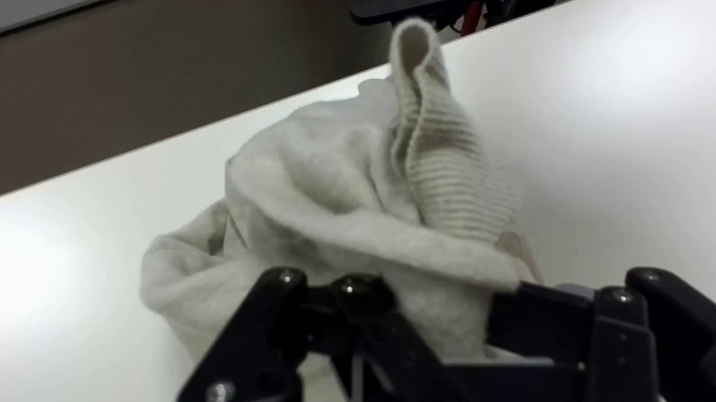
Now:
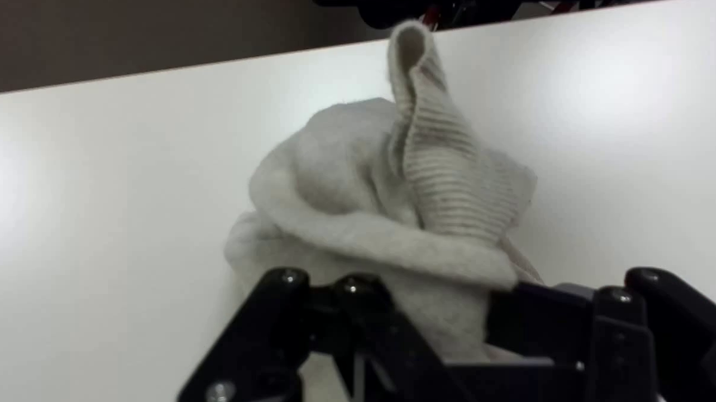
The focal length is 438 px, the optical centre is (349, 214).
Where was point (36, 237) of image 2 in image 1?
[121, 322]
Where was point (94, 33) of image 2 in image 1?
[123, 107]
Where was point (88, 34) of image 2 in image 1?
[118, 110]
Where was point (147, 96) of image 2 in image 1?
[210, 150]
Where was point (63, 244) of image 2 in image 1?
[150, 325]
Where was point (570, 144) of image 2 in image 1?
[689, 112]
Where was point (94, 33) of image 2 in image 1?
[124, 107]
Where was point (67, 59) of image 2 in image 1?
[102, 136]
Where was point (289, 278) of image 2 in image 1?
on the gripper
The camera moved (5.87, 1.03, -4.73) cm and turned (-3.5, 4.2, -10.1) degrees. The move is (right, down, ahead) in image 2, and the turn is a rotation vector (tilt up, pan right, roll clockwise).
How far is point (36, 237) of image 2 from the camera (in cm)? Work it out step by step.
In image 1: (121, 322)
Lens distortion: small
Without the rotation = (121, 322) rotated by (3.5, -4.2, 10.1) degrees = (67, 253)
Disparity in x = 67 - 36 = 31 px
Pixels from centre = 67 - 349 = -282 px
Depth = (focal length * move right - pixels from centre * move ahead) / disparity = (438 * 5.87 - (-282) * (-4.73)) / 31 = (2571.06 - 1333.86) / 31 = 1237.2 / 31 = 39.9 cm
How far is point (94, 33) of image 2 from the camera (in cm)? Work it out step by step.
In image 1: (123, 107)
Lens distortion: small
Without the rotation = (123, 107) rotated by (3.5, -4.2, 10.1) degrees = (102, 30)
Disparity in x = 102 - 94 = 8 px, too small to triangulate
Depth ~ 155.0 cm
